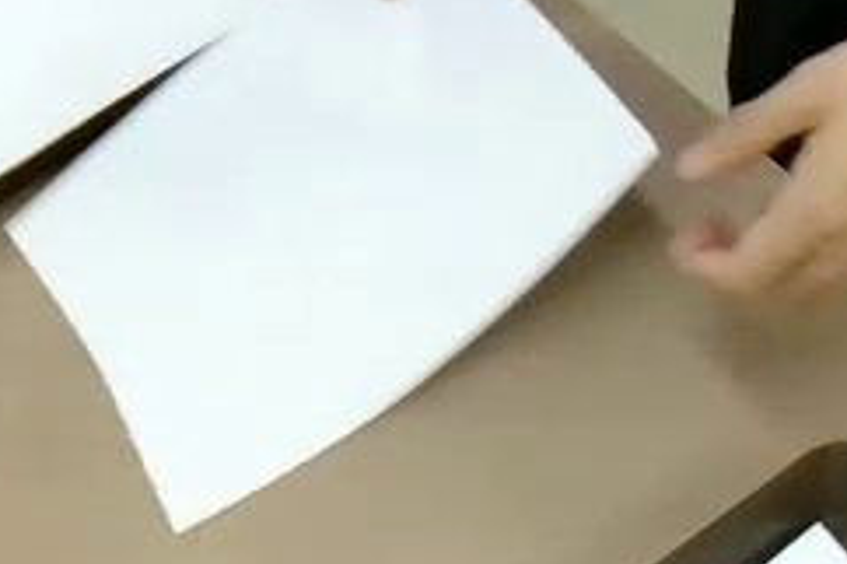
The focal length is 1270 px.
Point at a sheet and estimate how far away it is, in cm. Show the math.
Location: (348, 187)
Endpoints: (108, 384), (548, 25)
Apparent span = √((548 − 108)² + (384 − 25)²) = 568 px
True span ≈ 29.4 cm
Depth = focal length × true span / apparent span = 1270 × 29.4 / 568 = 65.7 cm
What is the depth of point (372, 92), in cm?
67.1
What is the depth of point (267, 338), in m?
0.643
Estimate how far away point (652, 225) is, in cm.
62.1
